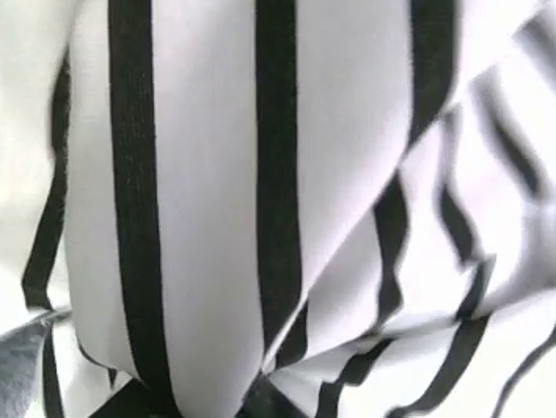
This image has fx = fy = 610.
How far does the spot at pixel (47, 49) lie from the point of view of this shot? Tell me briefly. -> The spot at pixel (47, 49) sits about 12.7 centimeters away.
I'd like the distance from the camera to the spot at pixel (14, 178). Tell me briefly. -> Looks like 13.1 centimeters.
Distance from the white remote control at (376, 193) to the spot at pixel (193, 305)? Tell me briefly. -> I don't see any white remote control in this image.
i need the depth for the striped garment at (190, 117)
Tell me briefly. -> About 10.4 centimeters from the camera.
